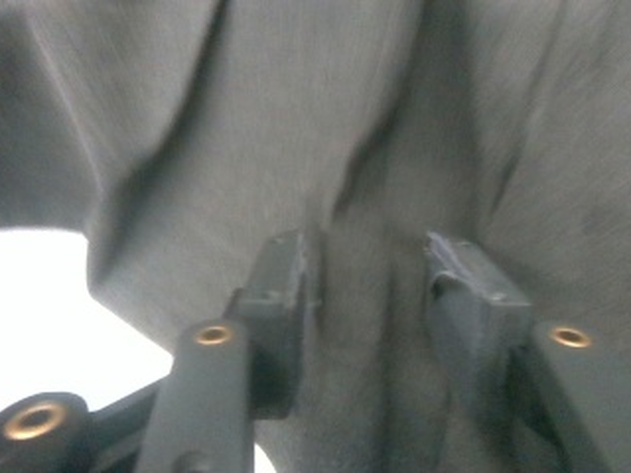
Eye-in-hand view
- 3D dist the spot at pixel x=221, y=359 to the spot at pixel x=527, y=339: 5.0 cm
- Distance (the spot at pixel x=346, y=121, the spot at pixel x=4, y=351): 18.9 cm
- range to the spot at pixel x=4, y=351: 20.2 cm
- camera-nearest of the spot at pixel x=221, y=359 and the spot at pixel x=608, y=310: the spot at pixel x=221, y=359
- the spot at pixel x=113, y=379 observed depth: 18.4 cm
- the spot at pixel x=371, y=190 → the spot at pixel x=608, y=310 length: 8.0 cm
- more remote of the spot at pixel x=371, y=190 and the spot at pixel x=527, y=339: the spot at pixel x=371, y=190
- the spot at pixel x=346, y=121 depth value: 14.8 cm
